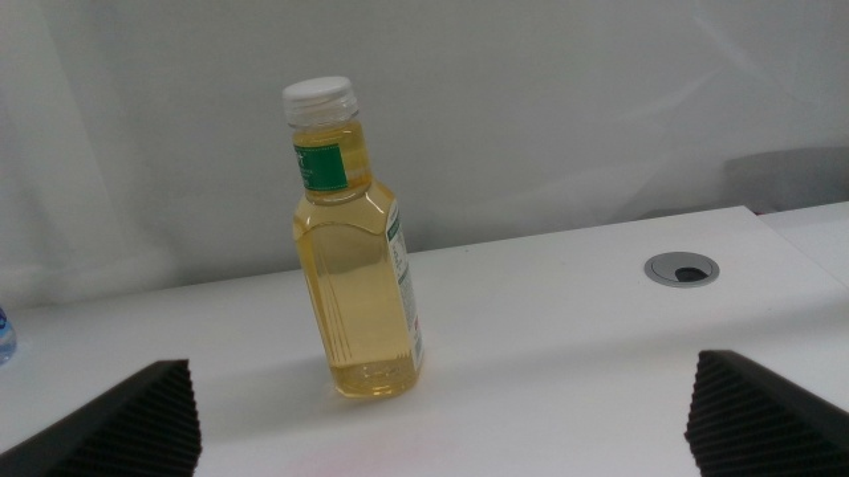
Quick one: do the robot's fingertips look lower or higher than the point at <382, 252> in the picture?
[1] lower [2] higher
1
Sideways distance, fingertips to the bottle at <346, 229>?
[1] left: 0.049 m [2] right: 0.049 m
1
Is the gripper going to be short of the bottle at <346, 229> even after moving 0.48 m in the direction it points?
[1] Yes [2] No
2
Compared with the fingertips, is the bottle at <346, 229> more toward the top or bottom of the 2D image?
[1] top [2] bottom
1
